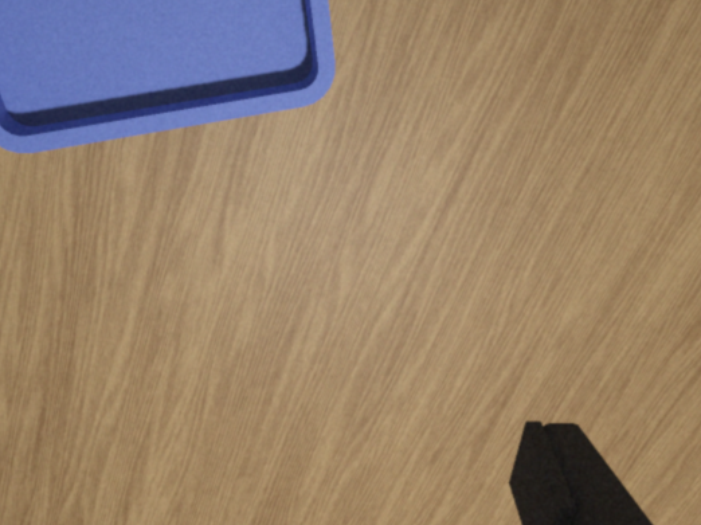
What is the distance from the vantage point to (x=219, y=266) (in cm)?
30.0

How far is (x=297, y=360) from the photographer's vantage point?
0.34 meters

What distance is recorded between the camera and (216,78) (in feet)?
0.83

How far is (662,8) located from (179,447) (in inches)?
13.81

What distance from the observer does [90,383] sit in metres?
0.32

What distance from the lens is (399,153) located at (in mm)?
293

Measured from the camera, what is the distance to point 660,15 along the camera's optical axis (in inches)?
11.38

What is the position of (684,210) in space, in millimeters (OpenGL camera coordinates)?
(193, 30, -349)

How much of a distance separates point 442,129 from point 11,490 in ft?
1.05

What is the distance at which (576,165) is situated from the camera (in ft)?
1.05

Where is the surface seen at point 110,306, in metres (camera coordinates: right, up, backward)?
(-0.124, -0.023, -0.297)

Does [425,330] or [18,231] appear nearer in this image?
[18,231]

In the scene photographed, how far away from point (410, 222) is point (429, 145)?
42 millimetres

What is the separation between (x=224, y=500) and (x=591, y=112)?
31.8 cm

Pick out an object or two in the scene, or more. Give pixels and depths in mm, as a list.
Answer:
- tray (126, 28): 237 mm

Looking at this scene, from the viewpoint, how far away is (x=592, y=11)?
28.1 cm
